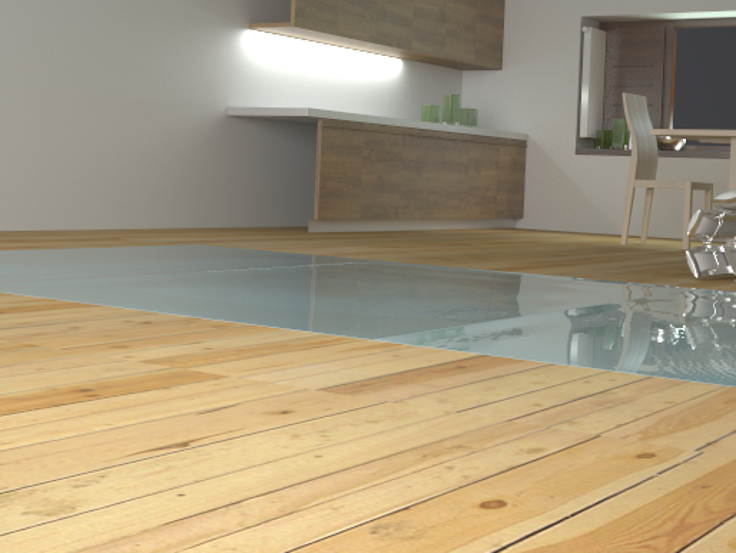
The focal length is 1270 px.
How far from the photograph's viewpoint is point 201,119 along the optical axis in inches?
319

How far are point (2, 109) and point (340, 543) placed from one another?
584 cm

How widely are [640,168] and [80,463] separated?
733 cm

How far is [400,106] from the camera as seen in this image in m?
10.2

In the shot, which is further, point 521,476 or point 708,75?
point 708,75

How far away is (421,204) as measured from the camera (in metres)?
9.34

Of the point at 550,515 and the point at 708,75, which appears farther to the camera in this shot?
the point at 708,75

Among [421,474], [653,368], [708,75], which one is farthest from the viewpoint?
[708,75]

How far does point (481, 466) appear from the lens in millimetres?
1707

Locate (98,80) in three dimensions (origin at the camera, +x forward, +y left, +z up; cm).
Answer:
(729, 158, 114)

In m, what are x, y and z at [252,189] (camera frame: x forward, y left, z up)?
(8.64, 0.79, 0.59)

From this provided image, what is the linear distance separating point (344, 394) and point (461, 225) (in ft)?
25.9

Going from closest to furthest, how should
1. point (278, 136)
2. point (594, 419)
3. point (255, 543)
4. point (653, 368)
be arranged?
point (255, 543), point (594, 419), point (653, 368), point (278, 136)

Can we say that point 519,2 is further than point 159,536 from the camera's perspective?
Yes

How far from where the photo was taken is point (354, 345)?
2834mm

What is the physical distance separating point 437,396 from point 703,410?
45cm

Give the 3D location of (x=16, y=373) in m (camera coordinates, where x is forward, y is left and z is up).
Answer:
(2.25, 0.62, -0.17)

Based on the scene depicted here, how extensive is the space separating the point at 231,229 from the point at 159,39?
4.27ft

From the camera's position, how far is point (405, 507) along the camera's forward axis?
1474 millimetres

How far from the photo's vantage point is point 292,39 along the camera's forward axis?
8.89 m

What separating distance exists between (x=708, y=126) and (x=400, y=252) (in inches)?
190

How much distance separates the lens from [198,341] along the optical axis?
9.11ft

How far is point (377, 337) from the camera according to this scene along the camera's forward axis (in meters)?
3.00
